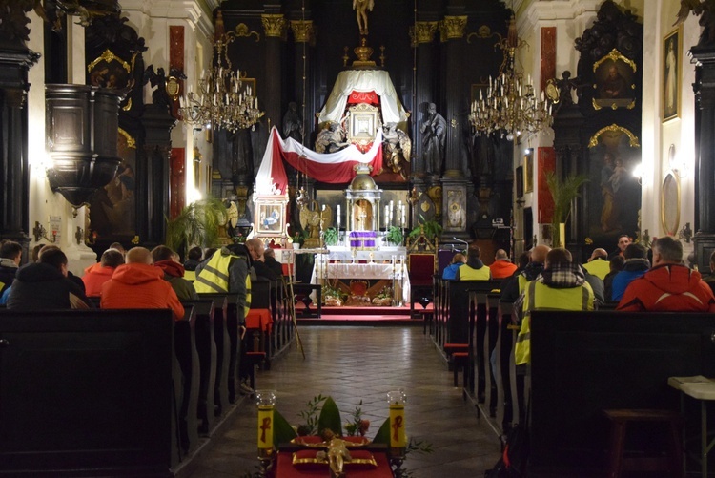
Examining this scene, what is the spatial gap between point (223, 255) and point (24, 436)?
418cm

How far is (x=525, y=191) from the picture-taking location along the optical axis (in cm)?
2264

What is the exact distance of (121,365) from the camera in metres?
6.04

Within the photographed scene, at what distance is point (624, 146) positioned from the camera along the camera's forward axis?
1984cm

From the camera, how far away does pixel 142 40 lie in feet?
65.7

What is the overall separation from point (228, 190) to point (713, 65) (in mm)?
14543

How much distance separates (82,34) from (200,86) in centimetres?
506

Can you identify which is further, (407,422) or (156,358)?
(407,422)

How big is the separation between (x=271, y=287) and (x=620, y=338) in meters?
6.60

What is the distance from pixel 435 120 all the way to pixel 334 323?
8.41 meters

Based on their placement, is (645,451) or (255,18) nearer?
(645,451)

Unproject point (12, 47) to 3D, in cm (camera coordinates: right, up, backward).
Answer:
(-423, 235, -1170)

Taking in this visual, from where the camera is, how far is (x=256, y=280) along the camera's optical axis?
11.9 metres

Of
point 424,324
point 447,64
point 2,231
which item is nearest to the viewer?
point 2,231

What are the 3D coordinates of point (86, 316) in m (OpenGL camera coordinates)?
(-1.71, -0.49, -6.01)

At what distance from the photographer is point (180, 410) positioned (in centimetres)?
665

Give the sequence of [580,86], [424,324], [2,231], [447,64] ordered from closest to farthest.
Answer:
[2,231], [424,324], [580,86], [447,64]

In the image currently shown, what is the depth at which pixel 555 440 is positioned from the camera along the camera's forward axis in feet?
20.4

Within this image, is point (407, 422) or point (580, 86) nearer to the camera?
point (407, 422)

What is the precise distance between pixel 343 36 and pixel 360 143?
135 inches

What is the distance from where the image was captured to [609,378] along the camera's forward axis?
6223mm

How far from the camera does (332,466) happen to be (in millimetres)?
4242

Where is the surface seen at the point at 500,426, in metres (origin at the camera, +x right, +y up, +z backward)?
(1.17, -1.54, -7.84)
